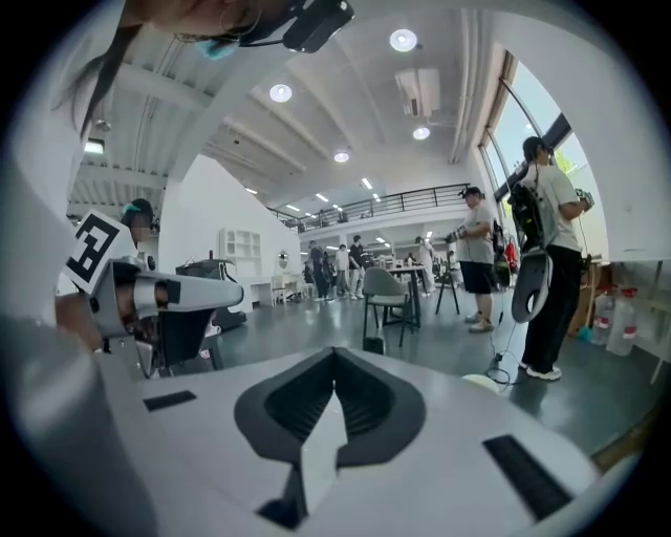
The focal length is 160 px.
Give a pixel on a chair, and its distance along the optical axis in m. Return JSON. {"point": [390, 294], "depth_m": 1.4}
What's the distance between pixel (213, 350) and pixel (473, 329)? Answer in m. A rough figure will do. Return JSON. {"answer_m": 2.4}
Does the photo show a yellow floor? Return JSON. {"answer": false}
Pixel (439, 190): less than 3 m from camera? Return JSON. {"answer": false}
